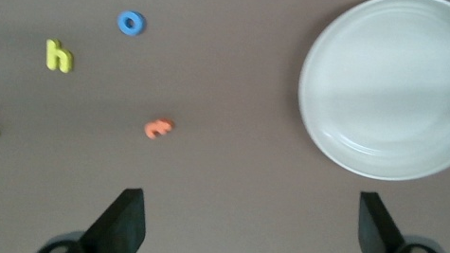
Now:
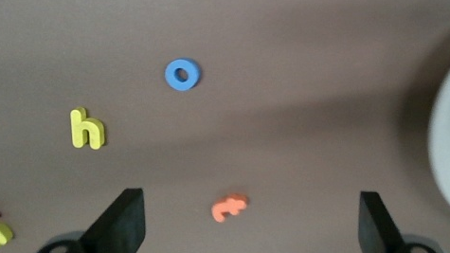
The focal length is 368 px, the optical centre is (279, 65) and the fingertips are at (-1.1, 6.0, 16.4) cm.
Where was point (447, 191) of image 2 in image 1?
[311, 130]
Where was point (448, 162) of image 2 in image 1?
[312, 107]
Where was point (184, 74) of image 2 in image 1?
[132, 23]
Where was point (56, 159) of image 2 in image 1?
[34, 77]
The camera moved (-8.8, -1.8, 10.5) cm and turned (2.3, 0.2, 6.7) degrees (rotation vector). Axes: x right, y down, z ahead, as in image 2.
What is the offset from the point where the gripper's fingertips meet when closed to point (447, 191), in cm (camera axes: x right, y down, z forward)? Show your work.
Same point in image 1: (311, 130)
Lens distortion: small
With the camera's turn undone = (311, 130) rotated by (-2.3, -0.2, -6.7) degrees = (318, 141)
Disparity in x = 318 − 447 = -129 px
Pixels from centre = 318 − 279 = 39 px
Depth = (focal length × move right − pixels from centre × move ahead) ÷ disparity = (368 × (-8.8) − 39 × 10.5) ÷ (-129) = (-3238.4 − 409.5) ÷ (-129) = -3647.9 ÷ (-129) = 28.3 cm
Right of the camera ≈ 13.1 cm
Down from the camera ≈ 9.8 cm
From the fingertips = (right, down, depth) − fingertips = (13.1, 9.8, 28.3) − (-1.1, 6.0, 16.4) = (14.2, 3.8, 11.9) cm
If I closed now, would that point be between the fingertips? no
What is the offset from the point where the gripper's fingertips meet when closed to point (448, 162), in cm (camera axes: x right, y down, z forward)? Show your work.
Same point in image 1: (312, 107)
Lens distortion: small
With the camera's turn undone = (312, 107) rotated by (-2.3, -0.2, -6.7) degrees = (316, 118)
Disparity in x = 316 − 448 = -132 px
Pixels from centre = 316 − 279 = 37 px
Depth = (focal length × move right − pixels from centre × move ahead) ÷ disparity = (368 × (-8.8) − 37 × 10.5) ÷ (-132) = (-3238.4 − 388.5) ÷ (-132) = -3626.9 ÷ (-132) = 27.5 cm
Right of the camera ≈ 12.8 cm
Down from the camera ≈ 7.3 cm
From the fingertips = (right, down, depth) − fingertips = (12.8, 7.3, 27.5) − (-1.1, 6.0, 16.4) = (13.9, 1.3, 11.1) cm
If I closed now, would that point be between the fingertips? no
